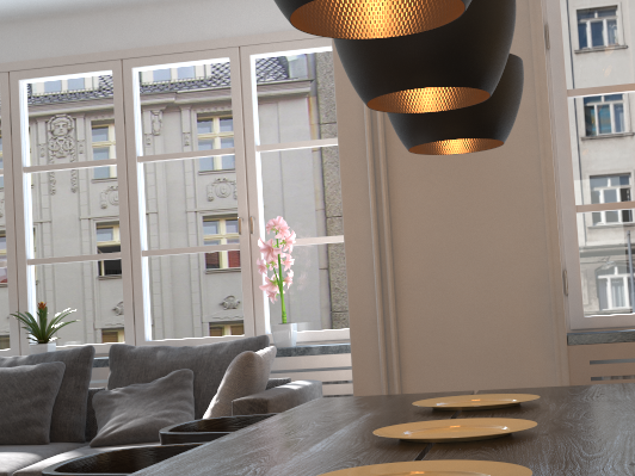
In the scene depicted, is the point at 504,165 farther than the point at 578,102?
No

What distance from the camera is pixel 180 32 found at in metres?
5.95

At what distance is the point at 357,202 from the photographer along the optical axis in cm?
470

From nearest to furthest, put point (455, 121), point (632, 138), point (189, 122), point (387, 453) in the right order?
point (387, 453)
point (455, 121)
point (632, 138)
point (189, 122)

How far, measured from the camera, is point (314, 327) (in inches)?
2354

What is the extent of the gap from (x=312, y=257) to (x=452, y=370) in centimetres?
5569

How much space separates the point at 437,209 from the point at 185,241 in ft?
191

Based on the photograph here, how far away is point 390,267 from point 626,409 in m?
2.12

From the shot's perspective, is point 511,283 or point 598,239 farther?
point 598,239

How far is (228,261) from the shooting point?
61551 mm

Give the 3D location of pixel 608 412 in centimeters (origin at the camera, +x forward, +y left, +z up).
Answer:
(254, -71, -42)

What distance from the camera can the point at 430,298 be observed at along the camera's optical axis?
4.60 metres

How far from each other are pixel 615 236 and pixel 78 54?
50076 millimetres

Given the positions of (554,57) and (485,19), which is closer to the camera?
(485,19)

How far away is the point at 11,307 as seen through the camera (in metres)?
6.06

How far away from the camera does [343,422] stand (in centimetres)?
270

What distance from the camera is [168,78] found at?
63.2m

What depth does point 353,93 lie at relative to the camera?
15.5 ft

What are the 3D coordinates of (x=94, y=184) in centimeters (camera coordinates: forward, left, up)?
(6386, 1332, 322)

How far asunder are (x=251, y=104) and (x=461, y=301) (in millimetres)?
1888

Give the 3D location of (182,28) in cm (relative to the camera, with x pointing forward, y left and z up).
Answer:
(595, 76, 117)

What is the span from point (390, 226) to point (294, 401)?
2.87 feet

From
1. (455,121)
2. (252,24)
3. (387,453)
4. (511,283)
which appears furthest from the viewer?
(252,24)
